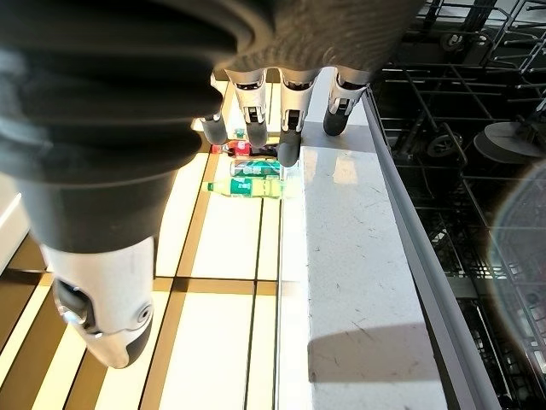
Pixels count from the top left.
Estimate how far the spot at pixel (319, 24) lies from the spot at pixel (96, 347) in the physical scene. 10.2 centimeters
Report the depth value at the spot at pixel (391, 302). 8.6 centimeters
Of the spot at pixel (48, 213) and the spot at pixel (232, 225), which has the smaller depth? the spot at pixel (48, 213)
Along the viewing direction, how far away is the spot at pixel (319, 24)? 6.0 centimeters
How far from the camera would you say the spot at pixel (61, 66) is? 4.1 centimeters
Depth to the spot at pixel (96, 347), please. 7.6 centimeters
